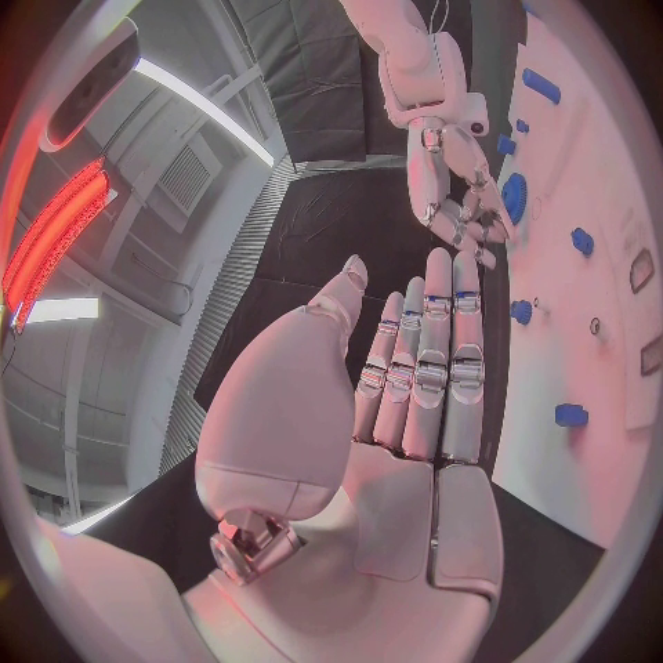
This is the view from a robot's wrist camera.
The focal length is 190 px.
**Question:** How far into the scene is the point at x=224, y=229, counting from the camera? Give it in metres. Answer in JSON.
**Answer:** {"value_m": 1.634}

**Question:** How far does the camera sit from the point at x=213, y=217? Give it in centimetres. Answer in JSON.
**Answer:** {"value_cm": 162.4}

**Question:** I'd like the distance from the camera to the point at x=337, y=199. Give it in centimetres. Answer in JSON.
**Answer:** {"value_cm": 108.5}

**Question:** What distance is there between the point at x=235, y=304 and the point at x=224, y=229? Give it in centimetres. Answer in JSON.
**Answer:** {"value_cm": 89.9}

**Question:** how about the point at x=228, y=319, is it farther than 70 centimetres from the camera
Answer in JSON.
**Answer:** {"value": true}

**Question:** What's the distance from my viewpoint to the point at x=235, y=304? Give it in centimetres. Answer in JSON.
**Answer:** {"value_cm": 123.5}

